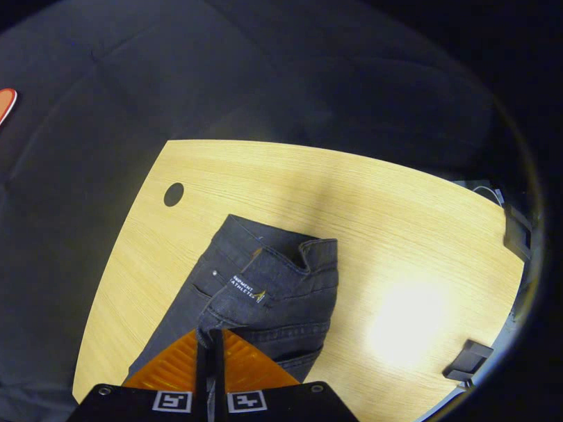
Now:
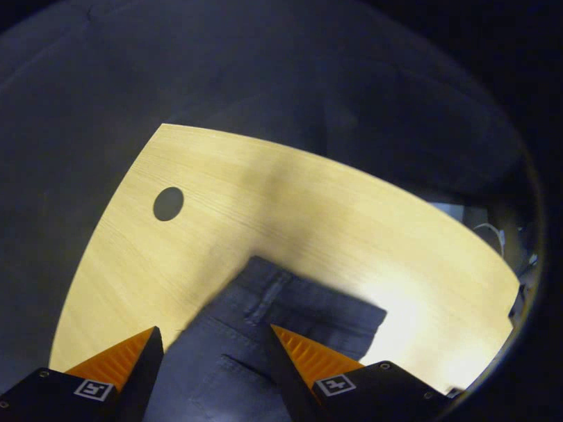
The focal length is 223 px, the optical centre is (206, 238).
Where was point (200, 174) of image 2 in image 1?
[198, 171]
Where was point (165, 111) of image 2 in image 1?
[168, 130]
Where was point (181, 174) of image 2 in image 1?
[182, 173]
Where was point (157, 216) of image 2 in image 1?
[166, 204]
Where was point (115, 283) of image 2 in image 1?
[139, 259]
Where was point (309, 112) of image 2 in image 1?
[290, 114]
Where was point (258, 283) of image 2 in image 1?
[239, 236]
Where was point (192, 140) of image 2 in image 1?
[190, 148]
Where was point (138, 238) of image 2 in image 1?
[155, 223]
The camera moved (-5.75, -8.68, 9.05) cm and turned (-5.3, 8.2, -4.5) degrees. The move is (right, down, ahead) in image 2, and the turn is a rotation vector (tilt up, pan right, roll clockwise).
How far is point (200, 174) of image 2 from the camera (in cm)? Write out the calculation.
Match in image 1: (198, 171)
Lens distortion: too large to triangulate
Depth ≈ 30.3 cm
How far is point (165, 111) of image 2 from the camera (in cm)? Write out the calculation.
Match in image 1: (168, 130)
Lens distortion: too large to triangulate
Depth ≈ 36.3 cm
